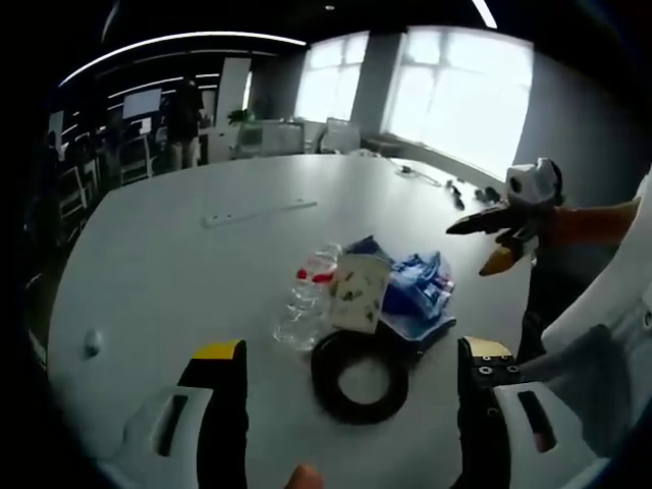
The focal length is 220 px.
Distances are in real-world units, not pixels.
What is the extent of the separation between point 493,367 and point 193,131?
2.814m

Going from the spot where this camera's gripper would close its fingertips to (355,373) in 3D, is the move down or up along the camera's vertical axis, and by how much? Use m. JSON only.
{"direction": "down", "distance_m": 0.084}

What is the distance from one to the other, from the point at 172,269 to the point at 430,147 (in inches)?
102.20

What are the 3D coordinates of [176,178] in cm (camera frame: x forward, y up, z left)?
(59.4, 27.4, 64.6)

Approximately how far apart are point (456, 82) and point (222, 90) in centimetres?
504.2

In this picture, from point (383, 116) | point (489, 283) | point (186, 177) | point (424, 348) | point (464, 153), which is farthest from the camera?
point (383, 116)

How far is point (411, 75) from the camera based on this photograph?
195.5 cm

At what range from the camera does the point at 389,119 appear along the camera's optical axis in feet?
7.963

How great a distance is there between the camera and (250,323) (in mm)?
238

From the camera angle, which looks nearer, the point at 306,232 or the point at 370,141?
the point at 306,232

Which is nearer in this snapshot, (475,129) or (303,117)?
(475,129)

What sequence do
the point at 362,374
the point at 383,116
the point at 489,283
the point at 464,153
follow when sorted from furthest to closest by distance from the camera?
the point at 383,116, the point at 464,153, the point at 489,283, the point at 362,374

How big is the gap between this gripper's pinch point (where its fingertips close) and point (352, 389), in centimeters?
11.9

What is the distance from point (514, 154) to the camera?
58.21 inches

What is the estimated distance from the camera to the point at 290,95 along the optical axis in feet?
11.912

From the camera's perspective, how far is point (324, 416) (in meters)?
0.166

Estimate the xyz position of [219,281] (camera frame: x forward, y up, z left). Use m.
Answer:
(0.278, -0.045, 0.190)

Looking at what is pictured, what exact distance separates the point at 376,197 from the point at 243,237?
0.459 meters

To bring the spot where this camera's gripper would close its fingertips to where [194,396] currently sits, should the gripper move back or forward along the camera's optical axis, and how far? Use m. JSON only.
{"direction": "back", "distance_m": 0.076}

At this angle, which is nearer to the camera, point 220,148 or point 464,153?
point 464,153

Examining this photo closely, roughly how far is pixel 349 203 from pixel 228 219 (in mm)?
331

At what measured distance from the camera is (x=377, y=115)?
8.084ft

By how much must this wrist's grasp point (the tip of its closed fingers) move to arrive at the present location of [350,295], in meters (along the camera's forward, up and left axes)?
(0.101, 0.003, -0.006)

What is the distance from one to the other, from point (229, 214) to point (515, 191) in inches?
21.84

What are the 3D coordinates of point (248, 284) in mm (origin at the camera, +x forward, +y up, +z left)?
(289, -49, 145)

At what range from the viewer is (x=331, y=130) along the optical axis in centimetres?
195.7

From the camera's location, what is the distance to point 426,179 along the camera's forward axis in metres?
1.147
